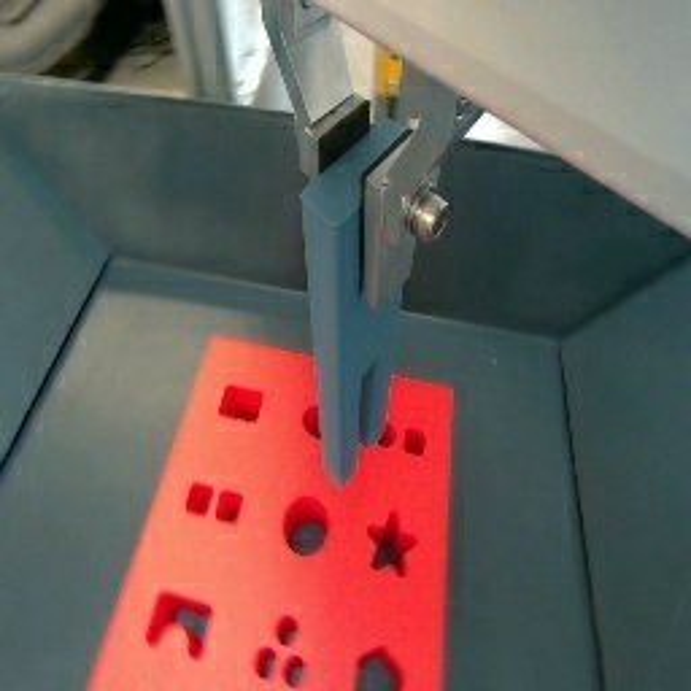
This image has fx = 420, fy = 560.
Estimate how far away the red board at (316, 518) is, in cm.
32.8
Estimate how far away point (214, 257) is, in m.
0.491
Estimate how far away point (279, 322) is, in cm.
47.4
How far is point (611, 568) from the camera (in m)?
0.341
